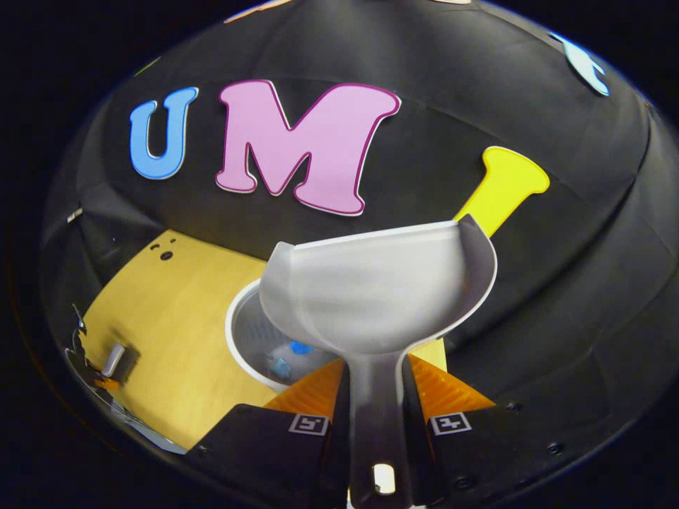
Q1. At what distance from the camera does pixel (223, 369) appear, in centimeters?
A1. About 42.0 centimeters.

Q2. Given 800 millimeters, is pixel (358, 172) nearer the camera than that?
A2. yes

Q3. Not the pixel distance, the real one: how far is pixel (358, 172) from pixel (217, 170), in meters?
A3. ~0.320 meters

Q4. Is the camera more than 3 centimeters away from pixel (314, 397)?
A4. yes

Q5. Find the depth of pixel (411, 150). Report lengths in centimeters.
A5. Estimated at 32.5 centimeters.

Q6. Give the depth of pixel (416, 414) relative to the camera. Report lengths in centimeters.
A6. Pixel (416, 414) sits about 6.6 centimeters away.

